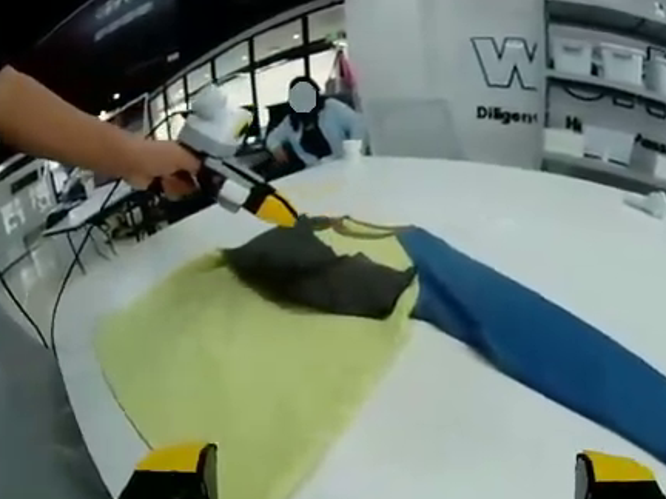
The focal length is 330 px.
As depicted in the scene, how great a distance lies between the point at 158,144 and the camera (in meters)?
0.345

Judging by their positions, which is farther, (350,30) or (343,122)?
(350,30)

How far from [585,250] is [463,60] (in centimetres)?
253.1

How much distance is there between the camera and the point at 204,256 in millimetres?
523

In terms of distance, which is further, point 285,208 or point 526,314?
point 285,208

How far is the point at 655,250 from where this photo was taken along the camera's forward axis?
355mm

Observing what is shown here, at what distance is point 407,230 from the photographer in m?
0.480

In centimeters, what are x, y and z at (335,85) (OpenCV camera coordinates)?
(-3.4, -144.9, 261.7)

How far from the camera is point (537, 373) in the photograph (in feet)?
0.658

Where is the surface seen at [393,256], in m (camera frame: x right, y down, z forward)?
(0.077, 0.008, 0.411)

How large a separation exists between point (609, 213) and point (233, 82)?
5215mm

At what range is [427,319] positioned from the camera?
28.7 centimetres

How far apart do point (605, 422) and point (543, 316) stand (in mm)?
131

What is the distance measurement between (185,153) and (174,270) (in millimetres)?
223

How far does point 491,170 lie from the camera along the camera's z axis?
0.900 m

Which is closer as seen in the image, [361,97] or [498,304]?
[498,304]

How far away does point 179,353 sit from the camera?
0.968ft

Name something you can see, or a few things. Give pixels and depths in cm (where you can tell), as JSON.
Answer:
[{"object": "shelves", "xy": [632, 74]}, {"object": "white table", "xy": [495, 444], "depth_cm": 15.8}]
